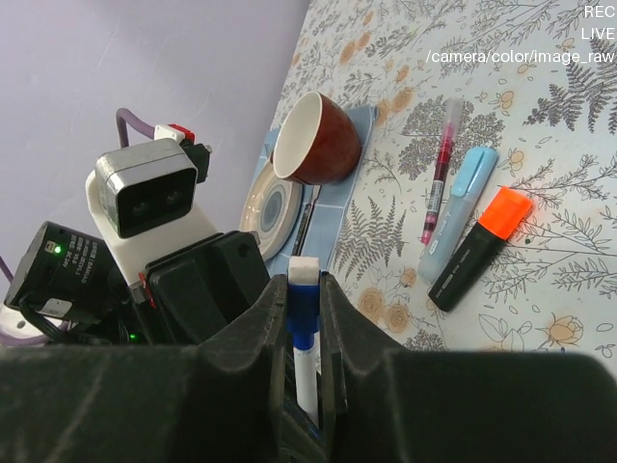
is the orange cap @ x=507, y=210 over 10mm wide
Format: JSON {"answer": true}
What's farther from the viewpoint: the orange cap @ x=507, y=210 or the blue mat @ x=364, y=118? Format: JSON {"answer": "blue mat"}
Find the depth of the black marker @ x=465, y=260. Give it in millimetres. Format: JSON {"answer_mm": 290}
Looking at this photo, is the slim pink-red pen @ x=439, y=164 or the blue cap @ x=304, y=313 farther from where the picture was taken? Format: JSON {"answer": "slim pink-red pen"}
